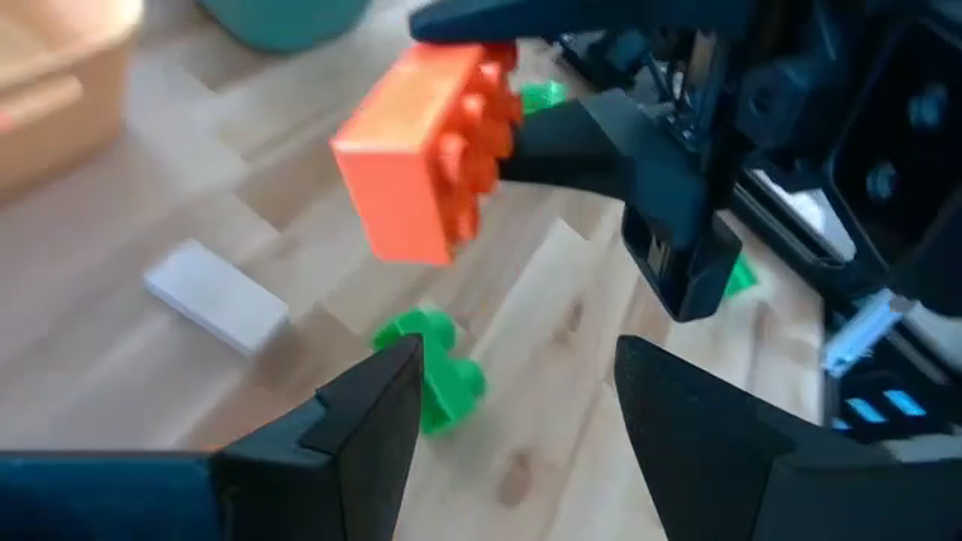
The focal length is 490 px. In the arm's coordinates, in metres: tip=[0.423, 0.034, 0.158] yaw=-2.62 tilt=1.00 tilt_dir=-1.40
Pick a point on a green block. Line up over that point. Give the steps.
Green block: pixel (456, 385)
Spot straight below the gripper: (344, 477)
Error right in the image ≈ 0.044 m
Error up in the image ≈ 0.045 m
Image right, in the arm's axes = (cos(yaw), sin(yaw)) = (cos(-2.62), sin(-2.62)) = (-0.867, -0.498)
Image up, in the arm's axes = (-sin(yaw), cos(yaw)) = (0.498, -0.867)
Move = error right × image right + error up × image up = 0.044 × (-0.867, -0.498) + 0.045 × (0.498, -0.867) = (-0.016, -0.061) m
Target = tip + move = (0.423, 0.034) + (-0.016, -0.061) = (0.407, -0.027) m
Distance to move = √((-0.016)² + (-0.061)²) = 0.063 m
Already lined up (within 0.02 m)? 0.063 ≥ 0.02, so no
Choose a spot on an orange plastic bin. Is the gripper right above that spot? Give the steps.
Orange plastic bin: pixel (68, 122)
Spot straight below the gripper: (344, 477)
Error right in the image ≈ -0.152 m
Error up in the image ≈ 0.127 m
Image right, in the arm's axes = (cos(yaw), sin(yaw)) = (cos(-2.62), sin(-2.62)) = (-0.867, -0.498)
Image up, in the arm's axes = (-sin(yaw), cos(yaw)) = (0.498, -0.867)
Move = error right × image right + error up × image up = -0.152 × (-0.867, -0.498) + 0.127 × (0.498, -0.867) = (0.195, -0.034) m
Target = tip + move = (0.423, 0.034) + (0.195, -0.034) = (0.618, 0.000) m
Distance to move = √(0.195² + (-0.034)²) = 0.198 m
Lined up (within 0.02 m)? 0.198 ≥ 0.02, so no
